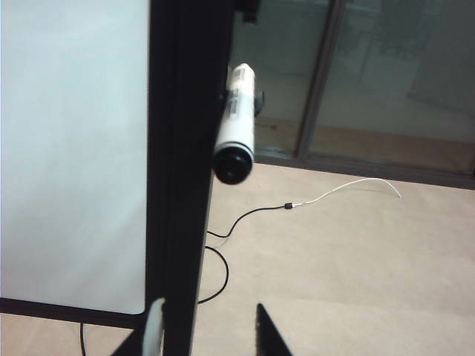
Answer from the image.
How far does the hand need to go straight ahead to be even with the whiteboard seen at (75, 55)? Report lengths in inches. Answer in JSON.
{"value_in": 4.2}
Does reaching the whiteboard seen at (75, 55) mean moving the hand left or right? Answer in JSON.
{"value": "left"}
